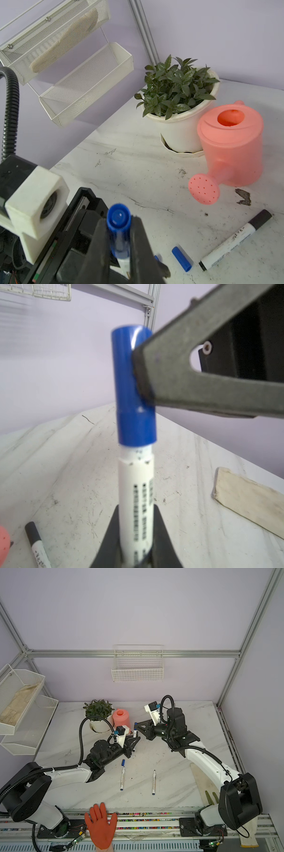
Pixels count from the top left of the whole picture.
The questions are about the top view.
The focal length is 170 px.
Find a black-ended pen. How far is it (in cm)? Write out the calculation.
Position in the image: (236, 239)
Edges: (201, 267), (269, 212)
Apparent size = √((269 - 201)² + (267 - 212)²) = 87 px
Real size ≈ 13.7 cm
Distance = focal length · real size / apparent size = 170 · 13.7 / 87 = 26.8 cm
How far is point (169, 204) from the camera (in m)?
0.370
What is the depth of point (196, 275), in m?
0.276
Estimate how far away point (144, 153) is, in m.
0.500
